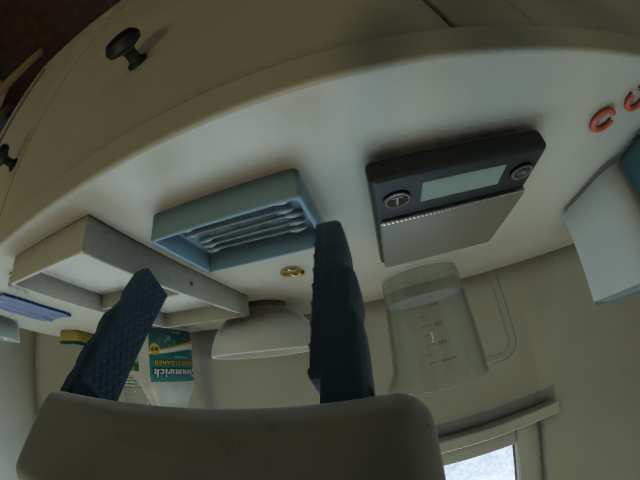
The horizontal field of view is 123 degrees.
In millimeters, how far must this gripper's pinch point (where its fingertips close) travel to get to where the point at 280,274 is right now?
162

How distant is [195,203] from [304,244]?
0.077 meters

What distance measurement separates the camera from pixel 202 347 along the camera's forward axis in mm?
551

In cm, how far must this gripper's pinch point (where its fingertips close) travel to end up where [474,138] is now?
10.0

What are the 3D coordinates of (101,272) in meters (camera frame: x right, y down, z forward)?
(-0.187, 0.028, 0.207)

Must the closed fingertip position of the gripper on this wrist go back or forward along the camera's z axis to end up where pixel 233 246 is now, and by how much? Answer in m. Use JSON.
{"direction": "forward", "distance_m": 0.070}

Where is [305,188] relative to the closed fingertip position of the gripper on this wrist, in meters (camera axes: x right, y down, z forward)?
(-0.008, -0.028, 0.016)

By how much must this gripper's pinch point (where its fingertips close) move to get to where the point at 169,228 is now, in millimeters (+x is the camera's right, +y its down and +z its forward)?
(-83, -8, 12)

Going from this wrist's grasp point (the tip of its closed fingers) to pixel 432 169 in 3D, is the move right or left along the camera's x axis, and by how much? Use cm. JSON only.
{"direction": "right", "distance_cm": 5.4}

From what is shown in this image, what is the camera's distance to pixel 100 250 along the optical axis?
0.477ft

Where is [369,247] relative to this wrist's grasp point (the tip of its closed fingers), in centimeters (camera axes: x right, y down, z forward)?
(4.3, 0.5, 12.4)

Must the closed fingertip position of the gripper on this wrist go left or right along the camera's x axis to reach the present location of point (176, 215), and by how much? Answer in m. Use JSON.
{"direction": "left", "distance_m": 0.079}

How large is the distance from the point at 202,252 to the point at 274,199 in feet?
0.305

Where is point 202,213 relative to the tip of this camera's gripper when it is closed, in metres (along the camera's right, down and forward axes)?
(-0.061, -0.016, 0.010)

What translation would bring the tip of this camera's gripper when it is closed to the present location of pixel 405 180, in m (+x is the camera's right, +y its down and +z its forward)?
(0.041, -0.031, 0.002)

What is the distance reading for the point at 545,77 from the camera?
0.098 meters

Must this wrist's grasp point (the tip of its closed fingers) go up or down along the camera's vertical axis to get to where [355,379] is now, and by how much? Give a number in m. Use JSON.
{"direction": "down", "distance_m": 0.030}

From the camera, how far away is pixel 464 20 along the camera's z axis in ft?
0.376

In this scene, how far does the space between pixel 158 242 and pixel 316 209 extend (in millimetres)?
95

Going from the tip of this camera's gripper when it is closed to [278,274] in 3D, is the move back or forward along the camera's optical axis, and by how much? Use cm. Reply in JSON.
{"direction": "forward", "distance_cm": 15.3}
